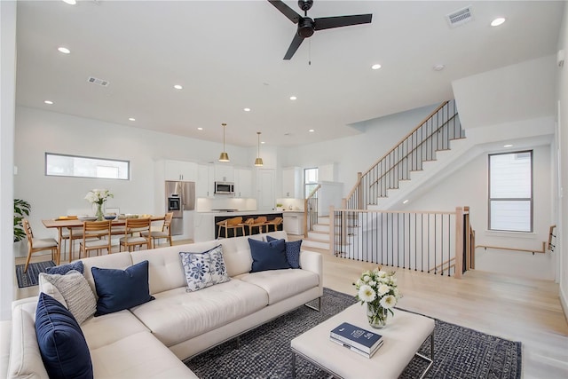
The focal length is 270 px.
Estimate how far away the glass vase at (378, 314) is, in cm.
195.1
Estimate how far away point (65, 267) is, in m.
2.084
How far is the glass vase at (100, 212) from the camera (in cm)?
465.6
